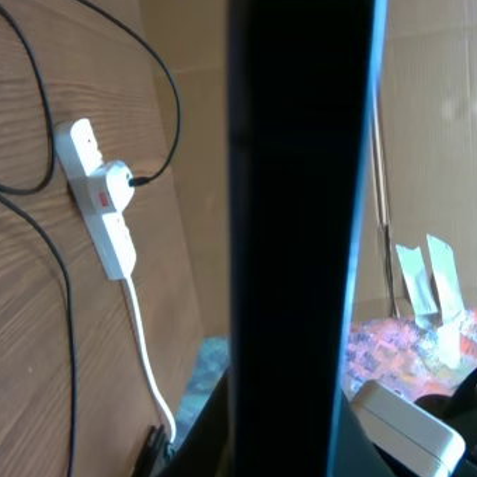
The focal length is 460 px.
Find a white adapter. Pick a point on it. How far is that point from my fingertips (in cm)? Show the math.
Where the fingertips would meet: pixel (256, 387), depth ≈ 9.5 cm
White adapter: pixel (98, 178), depth ≈ 51.2 cm
Forward = object depth − fingertip depth = 51.2 − 9.5 = 41.7 cm
Right of the fingertips ≈ -18.1 cm
Down from the fingertips ≈ -8.7 cm
Straight-line distance = √(forward² + right² + down²) = √(41.7² + (-18.1)² + (-8.7)²) = 46.3 cm
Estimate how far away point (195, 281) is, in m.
1.040
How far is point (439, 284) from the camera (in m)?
1.035
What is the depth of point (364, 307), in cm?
105.7
